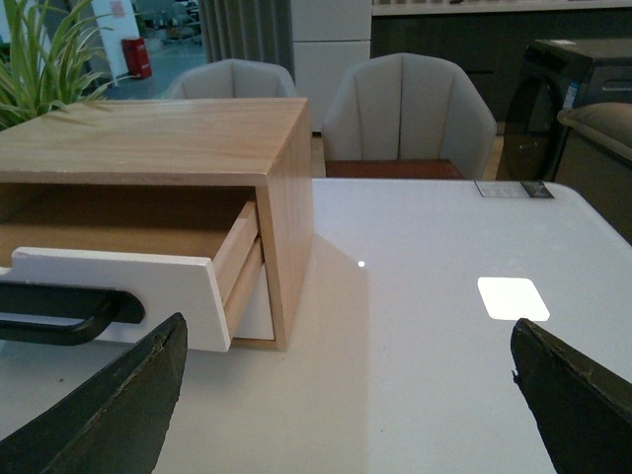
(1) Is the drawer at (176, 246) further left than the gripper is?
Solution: Yes.
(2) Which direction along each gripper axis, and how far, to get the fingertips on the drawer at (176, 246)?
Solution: 149 mm left / 131 mm down / 262 mm forward.
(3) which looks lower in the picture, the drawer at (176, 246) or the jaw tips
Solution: The jaw tips.
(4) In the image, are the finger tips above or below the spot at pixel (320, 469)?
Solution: Above.
